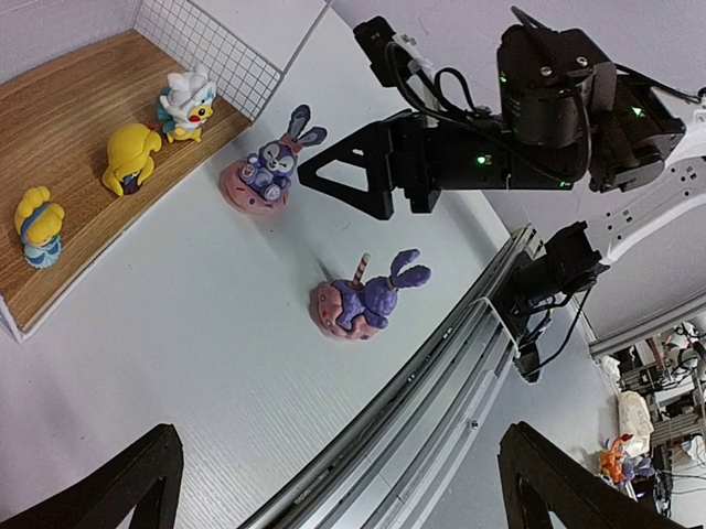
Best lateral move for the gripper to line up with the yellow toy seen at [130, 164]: left.
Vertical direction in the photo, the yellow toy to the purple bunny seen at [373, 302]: down.
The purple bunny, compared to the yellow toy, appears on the right side in the image.
